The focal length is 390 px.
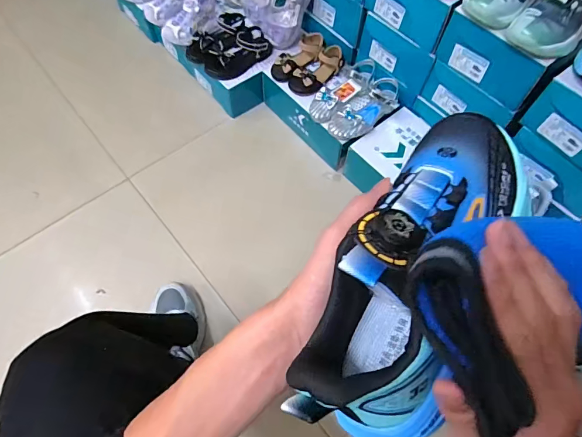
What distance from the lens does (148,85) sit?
139.6 cm

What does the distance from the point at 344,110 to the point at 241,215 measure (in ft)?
1.251

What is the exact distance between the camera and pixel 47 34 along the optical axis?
4.253ft

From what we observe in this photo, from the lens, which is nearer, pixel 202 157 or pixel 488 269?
pixel 488 269

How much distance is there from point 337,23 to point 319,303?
0.976 m

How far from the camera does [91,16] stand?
1.303 meters

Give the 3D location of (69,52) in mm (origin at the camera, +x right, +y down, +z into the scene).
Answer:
(-755, -565, 1314)

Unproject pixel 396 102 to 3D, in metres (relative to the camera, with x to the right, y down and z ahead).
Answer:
(0.263, -0.289, 0.964)

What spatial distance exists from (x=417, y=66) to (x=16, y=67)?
1273 mm

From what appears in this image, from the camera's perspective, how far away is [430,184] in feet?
0.845

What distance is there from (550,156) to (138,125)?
127.1 centimetres

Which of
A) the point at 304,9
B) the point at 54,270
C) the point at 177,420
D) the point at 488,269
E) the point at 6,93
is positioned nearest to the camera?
the point at 488,269

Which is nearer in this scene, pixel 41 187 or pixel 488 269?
pixel 488 269

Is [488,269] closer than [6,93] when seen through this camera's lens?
Yes

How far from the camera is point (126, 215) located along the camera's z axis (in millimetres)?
954

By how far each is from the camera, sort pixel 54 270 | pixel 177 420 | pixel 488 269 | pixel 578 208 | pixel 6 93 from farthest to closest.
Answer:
pixel 6 93 > pixel 54 270 > pixel 578 208 > pixel 177 420 > pixel 488 269

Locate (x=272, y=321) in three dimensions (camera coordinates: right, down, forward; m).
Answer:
(-0.012, 0.068, 0.254)

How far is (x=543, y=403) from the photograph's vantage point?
0.613ft

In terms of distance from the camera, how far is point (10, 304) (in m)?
0.894

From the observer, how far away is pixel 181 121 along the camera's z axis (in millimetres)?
1430

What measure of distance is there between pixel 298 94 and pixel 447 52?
363 millimetres

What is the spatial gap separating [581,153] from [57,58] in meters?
1.519

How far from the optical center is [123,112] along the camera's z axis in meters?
1.396
